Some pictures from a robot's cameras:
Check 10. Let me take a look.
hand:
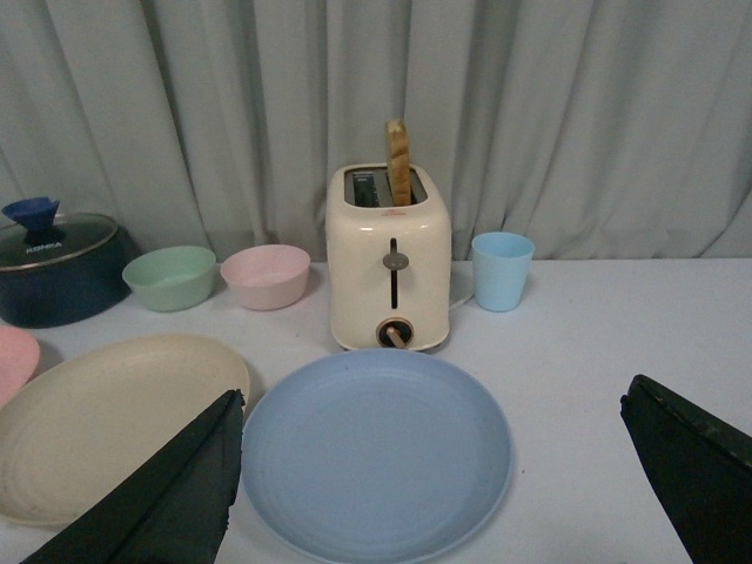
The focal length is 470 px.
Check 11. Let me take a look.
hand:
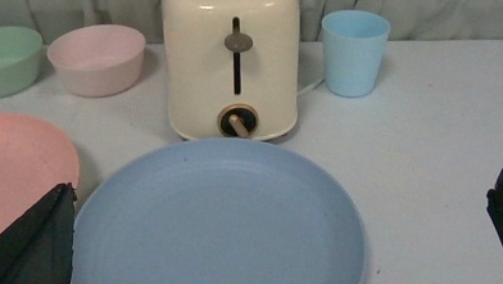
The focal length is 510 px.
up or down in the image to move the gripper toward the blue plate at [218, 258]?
Down
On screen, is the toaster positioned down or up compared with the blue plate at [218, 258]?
Up
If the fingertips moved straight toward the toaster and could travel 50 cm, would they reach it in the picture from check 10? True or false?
True
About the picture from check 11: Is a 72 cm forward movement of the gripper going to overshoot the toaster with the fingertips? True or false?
True
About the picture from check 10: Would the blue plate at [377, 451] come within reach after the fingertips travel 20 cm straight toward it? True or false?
False
